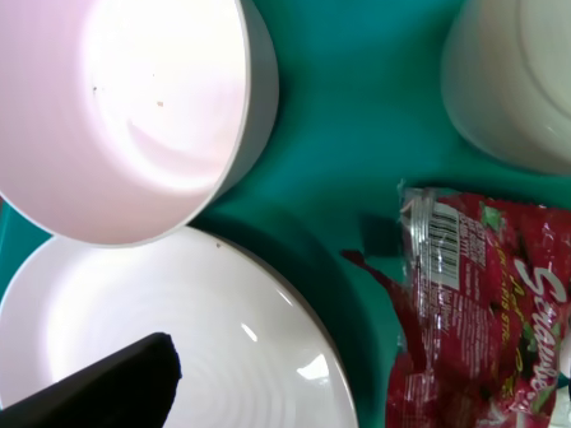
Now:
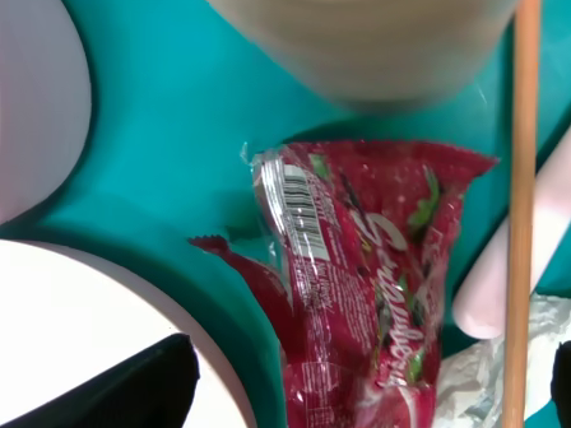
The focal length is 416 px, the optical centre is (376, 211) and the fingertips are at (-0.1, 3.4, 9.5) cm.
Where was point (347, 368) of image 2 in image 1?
[449, 385]
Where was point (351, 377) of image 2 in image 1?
[451, 394]
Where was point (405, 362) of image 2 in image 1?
[535, 394]
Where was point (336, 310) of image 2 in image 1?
[452, 333]
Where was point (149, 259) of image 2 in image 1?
[287, 255]
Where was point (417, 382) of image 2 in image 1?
[539, 413]
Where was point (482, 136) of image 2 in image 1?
out of view
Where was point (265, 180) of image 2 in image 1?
[414, 211]
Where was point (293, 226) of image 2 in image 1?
[430, 254]
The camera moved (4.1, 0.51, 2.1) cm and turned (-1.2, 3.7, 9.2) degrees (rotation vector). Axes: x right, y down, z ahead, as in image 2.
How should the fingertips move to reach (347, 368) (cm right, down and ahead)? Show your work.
Same point in image 1: (449, 385)
Lens distortion: small
Corrected for the turn = (449, 385) rotated by (1.2, -3.7, -9.2) degrees = (447, 362)
Disparity in x = 447 - 347 = 100 px
Pixels from centre = 447 - 376 = 71 px
Depth = (focal length * move right - pixels from centre * move ahead) / disparity = (416 * 4.1 - 71 * 2.1) / 100 = (1705.6 - 149.1) / 100 = 1556.5 / 100 = 15.6 cm
Right of the camera = (x - centre x) * depth / focal length = (347 - 376) * 15.6 / 416 = -1.1 cm
Down from the camera = (y - centre y) * depth / focal length = (368 - 211) * 15.6 / 416 = 5.9 cm
From the fingertips = (right, down, depth) - fingertips = (-1.1, 5.9, 15.6) - (-0.1, 3.4, 9.5) = (-1.0, 2.5, 6.1) cm
If I closed now, would that point be between the fingertips? no
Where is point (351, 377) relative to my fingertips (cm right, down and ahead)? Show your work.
Same point in image 1: (451, 394)
Lens distortion: small
Corrected for the turn = (451, 394) rotated by (1.2, -3.7, -9.2) degrees = (450, 370)
Disparity in x = 450 - 351 = 99 px
Pixels from centre = 450 - 376 = 74 px
Depth = (focal length * move right - pixels from centre * move ahead) / disparity = (416 * 4.1 - 74 * 2.1) / 99 = (1705.6 - 155.4) / 99 = 1550.2 / 99 = 15.7 cm
Right of the camera = (x - centre x) * depth / focal length = (351 - 376) * 15.7 / 416 = -0.9 cm
Down from the camera = (y - centre y) * depth / focal length = (377 - 211) * 15.7 / 416 = 6.3 cm
From the fingertips = (right, down, depth) - fingertips = (-0.9, 6.3, 15.7) - (-0.1, 3.4, 9.5) = (-0.8, 2.9, 6.2) cm
If I closed now, would that point be between the fingertips? no
